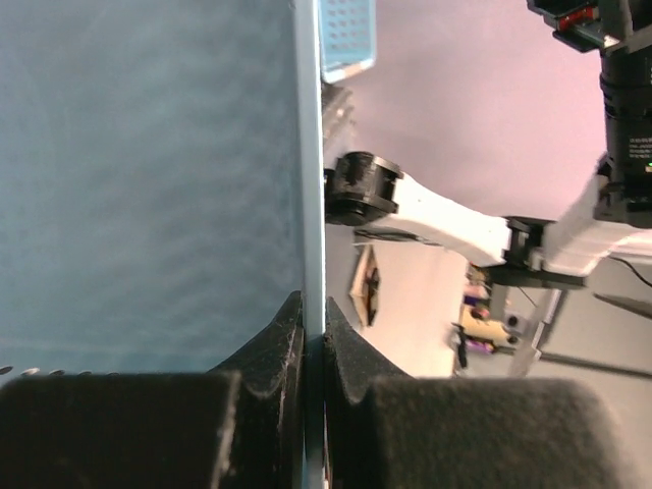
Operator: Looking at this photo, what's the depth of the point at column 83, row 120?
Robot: Looks like 0.165 m.
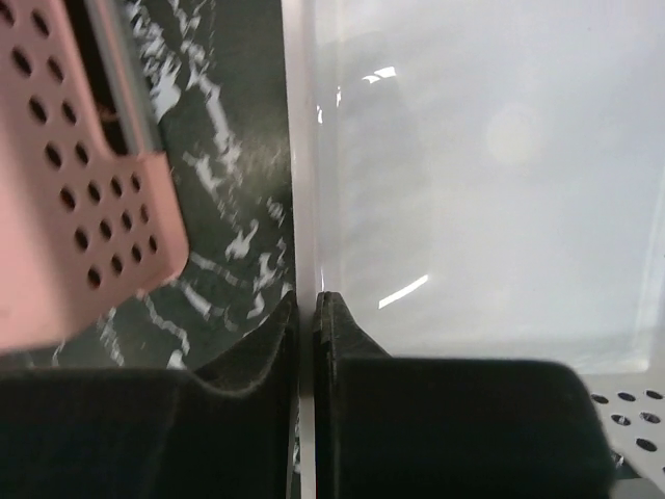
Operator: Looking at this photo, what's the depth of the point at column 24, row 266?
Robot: Looks like 0.125 m.
